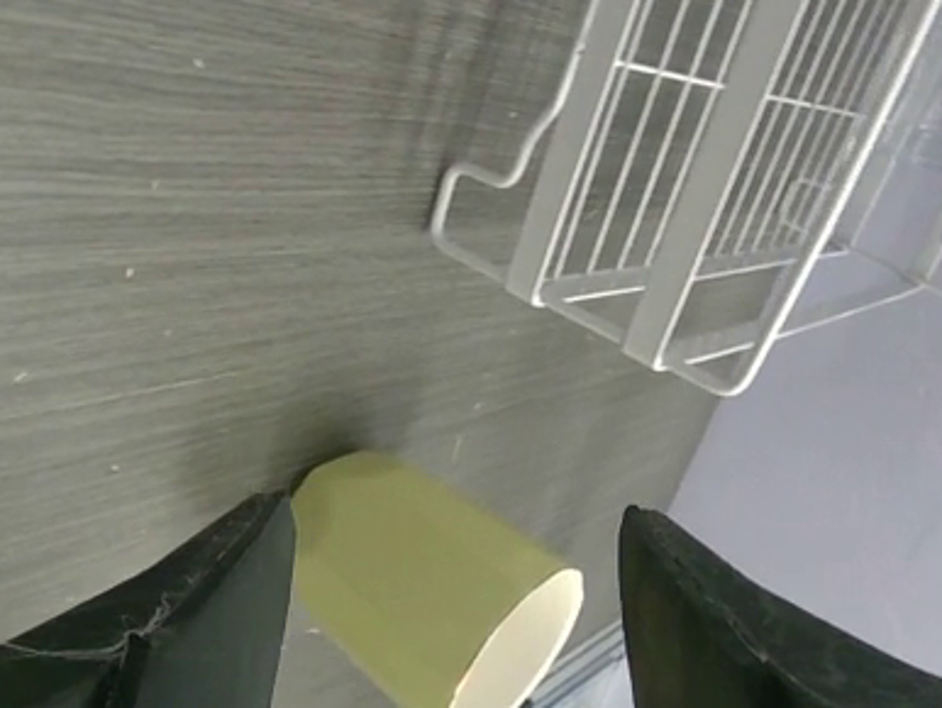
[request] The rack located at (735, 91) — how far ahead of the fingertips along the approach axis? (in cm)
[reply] 17.6 cm or so.
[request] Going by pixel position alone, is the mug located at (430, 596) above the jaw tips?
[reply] No.
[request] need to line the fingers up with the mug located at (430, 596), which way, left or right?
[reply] Left, that's it.
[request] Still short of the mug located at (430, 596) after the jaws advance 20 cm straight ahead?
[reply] No.
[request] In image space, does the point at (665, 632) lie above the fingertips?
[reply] No.
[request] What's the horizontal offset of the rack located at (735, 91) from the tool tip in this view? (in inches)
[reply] About 3.3 in right.
